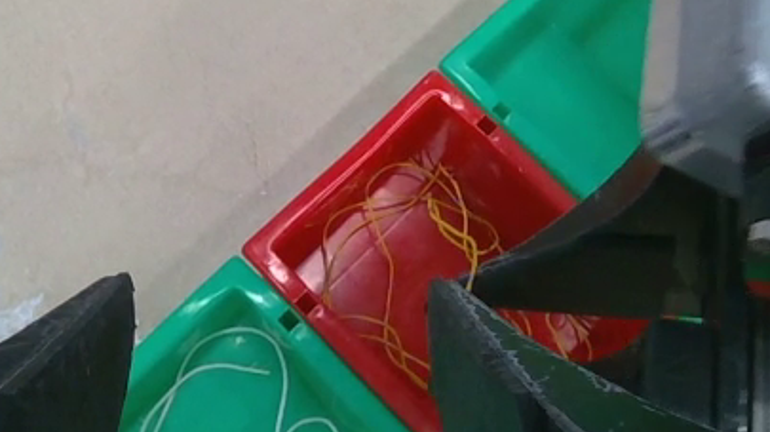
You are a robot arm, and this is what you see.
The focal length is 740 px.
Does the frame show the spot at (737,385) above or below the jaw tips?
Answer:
below
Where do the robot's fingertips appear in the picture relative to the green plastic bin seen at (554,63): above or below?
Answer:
below
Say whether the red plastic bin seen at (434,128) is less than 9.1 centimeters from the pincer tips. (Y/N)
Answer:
N
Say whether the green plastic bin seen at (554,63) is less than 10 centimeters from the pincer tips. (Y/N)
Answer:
N
